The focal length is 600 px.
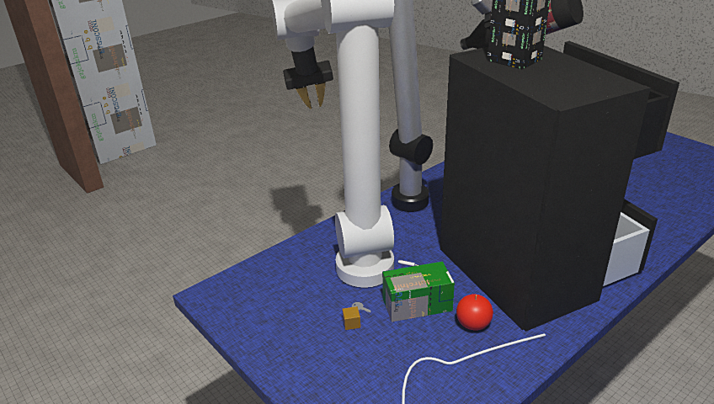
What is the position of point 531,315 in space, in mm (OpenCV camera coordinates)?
(309, 200, 1065)

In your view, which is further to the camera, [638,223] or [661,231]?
[661,231]

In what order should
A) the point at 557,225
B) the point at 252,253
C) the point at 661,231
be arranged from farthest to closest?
the point at 252,253
the point at 661,231
the point at 557,225

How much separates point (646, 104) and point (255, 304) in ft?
2.525

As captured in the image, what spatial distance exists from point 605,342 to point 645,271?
2.777 ft

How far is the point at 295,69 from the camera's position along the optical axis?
1526mm

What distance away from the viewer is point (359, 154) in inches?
41.78

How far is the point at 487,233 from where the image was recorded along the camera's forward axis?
3.624ft

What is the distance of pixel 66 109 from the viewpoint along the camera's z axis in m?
2.663

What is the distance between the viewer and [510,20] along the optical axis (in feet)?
3.202

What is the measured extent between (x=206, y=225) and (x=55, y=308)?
676 mm

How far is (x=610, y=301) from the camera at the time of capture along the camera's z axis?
1140 millimetres

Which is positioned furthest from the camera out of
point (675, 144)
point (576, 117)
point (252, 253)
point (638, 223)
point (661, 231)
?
point (252, 253)

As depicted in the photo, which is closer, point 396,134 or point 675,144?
point 396,134

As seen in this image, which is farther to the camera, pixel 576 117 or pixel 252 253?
pixel 252 253

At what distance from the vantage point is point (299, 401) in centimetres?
96.9

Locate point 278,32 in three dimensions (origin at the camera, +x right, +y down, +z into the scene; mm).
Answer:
(-180, -389, 1379)

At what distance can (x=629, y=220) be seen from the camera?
1.167m

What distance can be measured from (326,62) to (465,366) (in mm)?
853

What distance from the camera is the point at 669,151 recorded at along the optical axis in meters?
1.627

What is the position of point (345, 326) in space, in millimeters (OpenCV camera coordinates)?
(-21, 227, 1095)

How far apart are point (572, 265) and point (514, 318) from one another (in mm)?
143

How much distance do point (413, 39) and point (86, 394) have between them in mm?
1471
